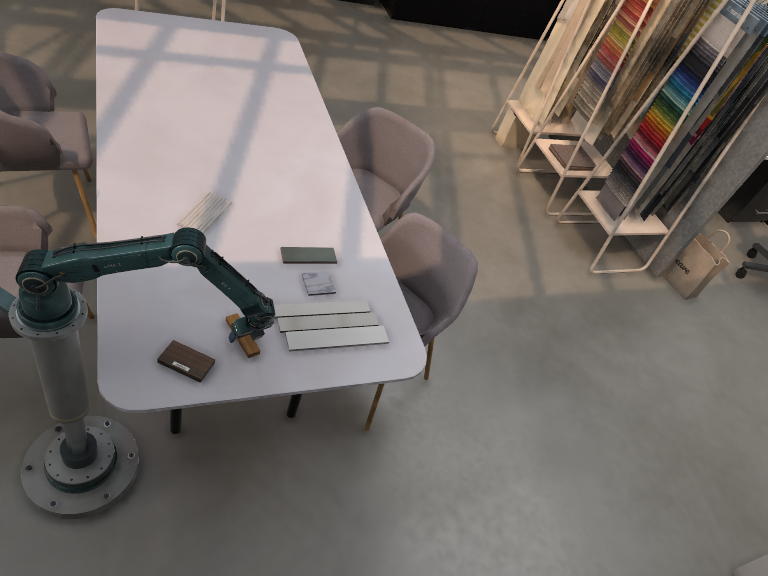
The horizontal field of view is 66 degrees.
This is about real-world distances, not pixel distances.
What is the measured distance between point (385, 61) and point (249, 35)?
2.08 meters

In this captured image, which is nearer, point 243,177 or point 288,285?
point 288,285

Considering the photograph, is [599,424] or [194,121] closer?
[194,121]

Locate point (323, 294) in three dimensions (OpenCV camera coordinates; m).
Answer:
(-0.210, 0.023, 2.048)

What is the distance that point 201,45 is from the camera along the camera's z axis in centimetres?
294.5

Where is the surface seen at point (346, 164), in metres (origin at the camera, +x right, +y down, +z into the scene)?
(-0.165, -0.544, 2.599)

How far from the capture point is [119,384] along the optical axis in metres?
1.63

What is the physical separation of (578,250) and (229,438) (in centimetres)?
259.7

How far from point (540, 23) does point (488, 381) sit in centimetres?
459.1

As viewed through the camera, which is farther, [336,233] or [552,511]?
[552,511]

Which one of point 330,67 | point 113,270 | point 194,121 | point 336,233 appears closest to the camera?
point 113,270

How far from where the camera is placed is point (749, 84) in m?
3.03

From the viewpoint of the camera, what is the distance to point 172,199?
2.17 meters

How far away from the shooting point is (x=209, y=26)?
3094 millimetres

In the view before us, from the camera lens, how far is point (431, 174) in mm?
4054

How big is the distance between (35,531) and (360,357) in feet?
4.12

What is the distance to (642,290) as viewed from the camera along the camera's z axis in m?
3.81

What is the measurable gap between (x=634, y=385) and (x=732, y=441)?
56.7 cm

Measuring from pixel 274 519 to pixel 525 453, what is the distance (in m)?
1.19

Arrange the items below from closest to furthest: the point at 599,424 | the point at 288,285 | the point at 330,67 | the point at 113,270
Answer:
the point at 113,270 < the point at 288,285 < the point at 599,424 < the point at 330,67

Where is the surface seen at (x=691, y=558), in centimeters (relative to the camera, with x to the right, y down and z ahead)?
(135.2, 118.9, 259.2)

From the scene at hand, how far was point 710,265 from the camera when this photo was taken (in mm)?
3681

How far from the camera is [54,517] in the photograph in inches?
80.12
